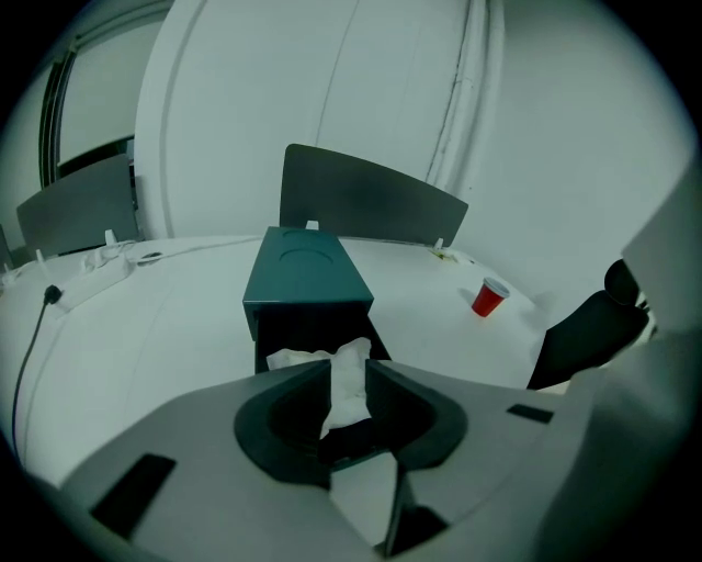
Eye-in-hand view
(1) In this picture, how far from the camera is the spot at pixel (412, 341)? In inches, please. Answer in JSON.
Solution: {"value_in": 9.6}
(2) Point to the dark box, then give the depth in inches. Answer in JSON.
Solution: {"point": [307, 279], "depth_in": 8.1}
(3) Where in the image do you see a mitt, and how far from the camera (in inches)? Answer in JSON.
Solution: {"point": null, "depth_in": null}
